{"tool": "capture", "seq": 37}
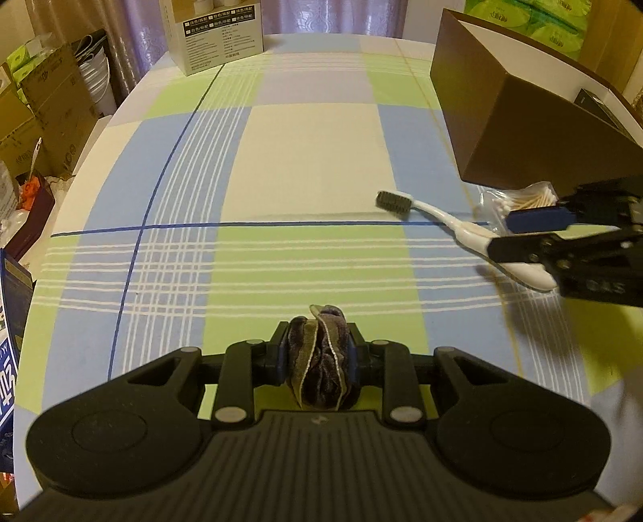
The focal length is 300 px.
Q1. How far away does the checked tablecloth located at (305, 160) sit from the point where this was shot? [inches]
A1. 10.3

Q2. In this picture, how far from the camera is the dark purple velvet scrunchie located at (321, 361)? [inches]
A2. 4.7

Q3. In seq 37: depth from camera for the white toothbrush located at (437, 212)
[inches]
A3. 8.8

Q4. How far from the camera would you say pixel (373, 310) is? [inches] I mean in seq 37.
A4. 7.6

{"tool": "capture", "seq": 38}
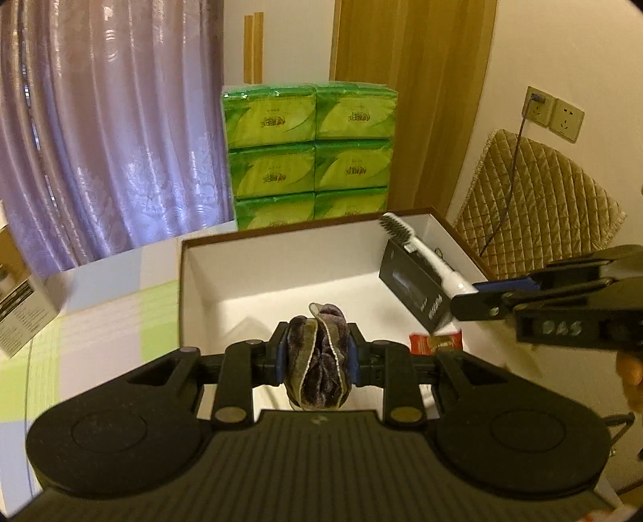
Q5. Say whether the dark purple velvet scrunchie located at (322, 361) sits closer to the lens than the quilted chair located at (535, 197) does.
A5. Yes

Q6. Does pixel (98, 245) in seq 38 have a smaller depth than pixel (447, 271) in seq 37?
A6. No

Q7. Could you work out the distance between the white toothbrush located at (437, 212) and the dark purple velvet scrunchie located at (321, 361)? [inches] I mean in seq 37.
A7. 6.3

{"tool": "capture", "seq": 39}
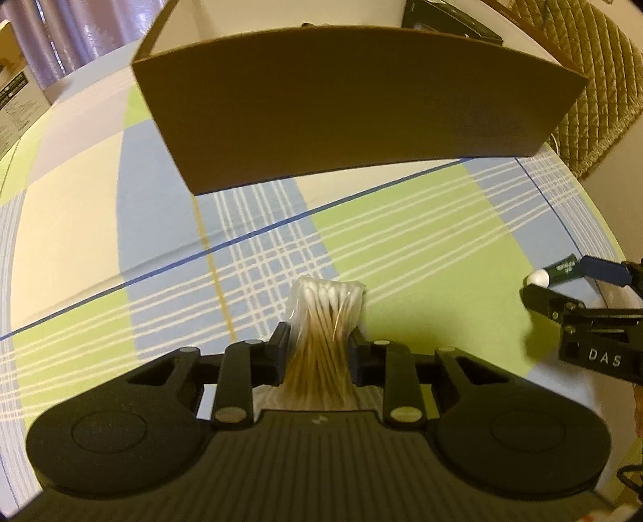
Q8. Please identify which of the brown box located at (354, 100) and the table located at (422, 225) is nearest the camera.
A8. brown box

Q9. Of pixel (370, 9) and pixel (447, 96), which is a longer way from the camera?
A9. pixel (370, 9)

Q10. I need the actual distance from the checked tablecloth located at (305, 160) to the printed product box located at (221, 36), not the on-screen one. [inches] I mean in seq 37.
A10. 10.9

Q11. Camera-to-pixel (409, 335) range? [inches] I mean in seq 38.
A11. 15.0

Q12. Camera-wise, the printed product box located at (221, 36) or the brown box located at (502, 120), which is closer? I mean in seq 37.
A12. brown box

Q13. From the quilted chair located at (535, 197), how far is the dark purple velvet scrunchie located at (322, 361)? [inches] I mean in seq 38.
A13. 29.0

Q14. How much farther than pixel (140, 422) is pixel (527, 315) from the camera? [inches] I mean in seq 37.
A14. 5.4

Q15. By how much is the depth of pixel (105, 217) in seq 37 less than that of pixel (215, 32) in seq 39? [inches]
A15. 1.9

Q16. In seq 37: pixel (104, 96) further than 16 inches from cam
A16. Yes

